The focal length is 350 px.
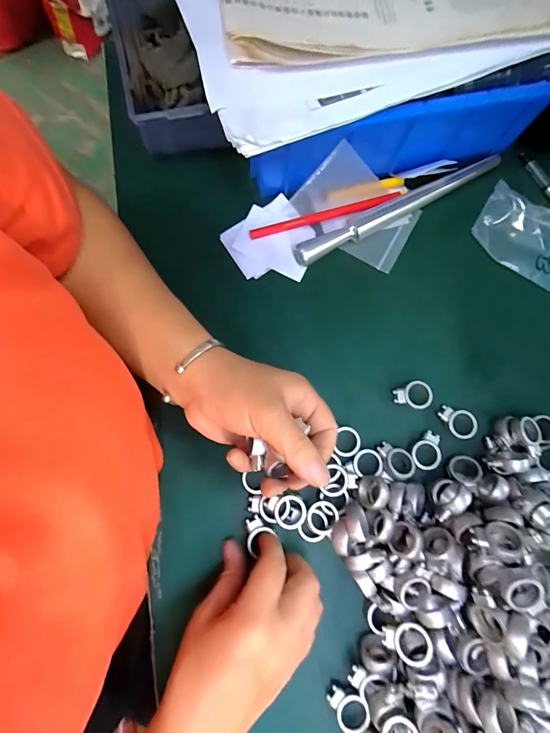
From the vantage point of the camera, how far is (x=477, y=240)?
13.63 inches

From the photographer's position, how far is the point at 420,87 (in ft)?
0.875

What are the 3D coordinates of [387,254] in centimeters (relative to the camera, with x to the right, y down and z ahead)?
(11.1, -11.1, 34.3)

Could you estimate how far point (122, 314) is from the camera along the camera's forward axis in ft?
0.787

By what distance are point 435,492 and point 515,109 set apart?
0.338 meters

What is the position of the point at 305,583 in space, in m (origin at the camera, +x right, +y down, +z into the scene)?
(0.022, 0.156, 0.249)

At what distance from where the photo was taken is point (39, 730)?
0.524ft

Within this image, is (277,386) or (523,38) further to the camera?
(523,38)

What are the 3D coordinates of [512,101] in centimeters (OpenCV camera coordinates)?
(19.9, -22.3, 29.2)

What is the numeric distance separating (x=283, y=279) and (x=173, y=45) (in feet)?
0.747

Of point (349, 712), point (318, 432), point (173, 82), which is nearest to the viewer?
point (318, 432)

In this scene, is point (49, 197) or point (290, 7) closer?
point (49, 197)

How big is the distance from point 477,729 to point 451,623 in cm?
5.9

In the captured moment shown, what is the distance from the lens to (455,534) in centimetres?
26.8

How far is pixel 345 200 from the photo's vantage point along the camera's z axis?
34.7cm

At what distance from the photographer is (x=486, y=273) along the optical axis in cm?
34.0

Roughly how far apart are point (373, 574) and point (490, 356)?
218mm

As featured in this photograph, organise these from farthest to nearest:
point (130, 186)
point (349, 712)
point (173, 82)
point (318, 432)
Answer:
point (130, 186)
point (173, 82)
point (349, 712)
point (318, 432)

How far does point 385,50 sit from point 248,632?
1.403 feet

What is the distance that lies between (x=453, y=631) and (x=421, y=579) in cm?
4.3

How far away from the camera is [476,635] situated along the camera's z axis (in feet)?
0.825

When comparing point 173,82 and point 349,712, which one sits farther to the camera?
point 173,82

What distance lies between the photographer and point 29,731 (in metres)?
0.156
